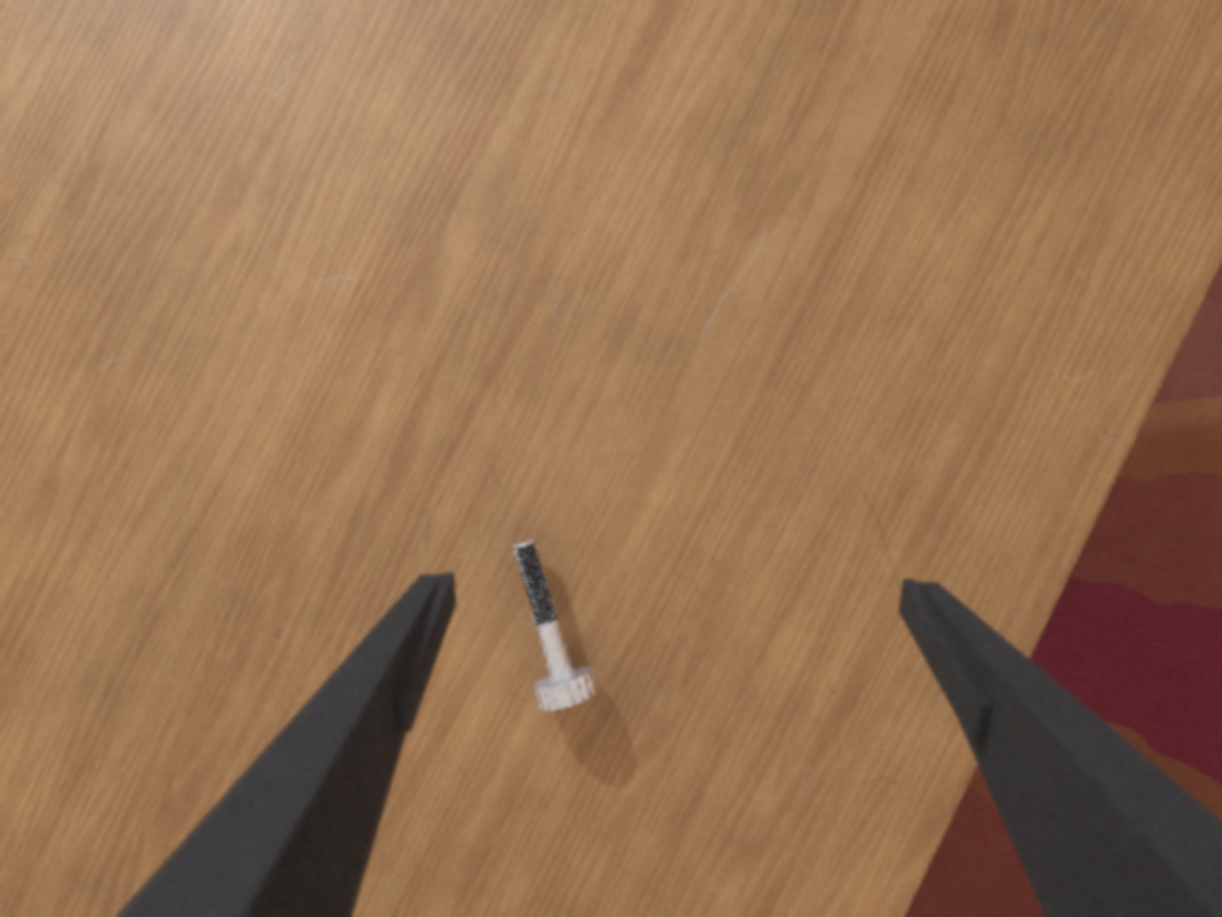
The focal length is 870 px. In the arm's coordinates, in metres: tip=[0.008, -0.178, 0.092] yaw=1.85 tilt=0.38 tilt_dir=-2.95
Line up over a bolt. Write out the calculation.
Bolt: pixel (550, 639)
Going straight down, the gripper lands at: (639, 535)
Offset right in the picture ≈ -0.028 m
Offset up in the picture ≈ -0.032 m
Picture right, in the arm's axes = (cos(yaw), sin(yaw)) = (cos(1.85), sin(1.85)) = (-0.276, 0.961)
Picture up, in the arm's axes = (-sin(yaw), cos(yaw)) = (-0.961, -0.276)
Move = offset right * picture right + offset up * picture up = -0.028 * (-0.276, 0.961) + (-0.032) * (-0.961, -0.276) = (0.038, -0.018) m
New position = tip + move = (0.008, -0.178) + (0.038, -0.018) = (0.046, -0.196) m
Distance to move = sqrt(0.038^2 + (-0.018)^2) = 0.042 m
Lined up before moving (within 0.02 m)? 0.042 >= 0.02, so no
